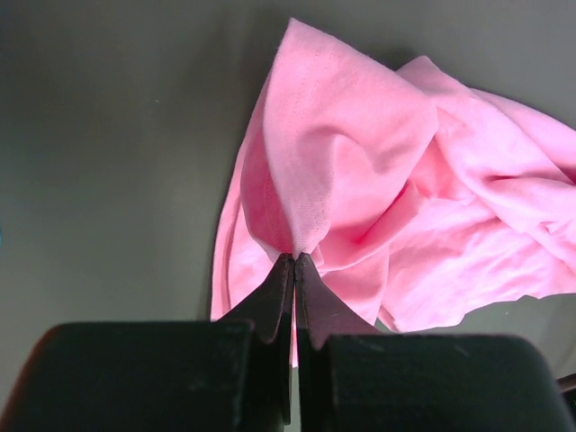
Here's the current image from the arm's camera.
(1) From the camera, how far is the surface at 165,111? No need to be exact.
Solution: From the lens, the surface at 165,111 is about 18 cm away.
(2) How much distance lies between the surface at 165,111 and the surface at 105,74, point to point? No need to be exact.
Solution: The direct distance between the surface at 165,111 and the surface at 105,74 works out to 3 cm.
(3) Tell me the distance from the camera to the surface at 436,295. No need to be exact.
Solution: The distance between the lens and the surface at 436,295 is 32 cm.
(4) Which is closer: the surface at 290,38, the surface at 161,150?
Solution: Of the surface at 290,38 and the surface at 161,150, nearest the camera position is the surface at 290,38.
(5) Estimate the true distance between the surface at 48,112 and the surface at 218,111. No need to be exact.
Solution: The distance of the surface at 48,112 from the surface at 218,111 is about 8 cm.
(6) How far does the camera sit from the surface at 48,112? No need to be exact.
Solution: The surface at 48,112 sits 17 cm from the camera.
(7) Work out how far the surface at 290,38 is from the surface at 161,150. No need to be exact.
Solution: The estimated distance from the surface at 161,150 to the surface at 290,38 is 9 cm.
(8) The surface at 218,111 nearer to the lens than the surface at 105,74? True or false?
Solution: False.
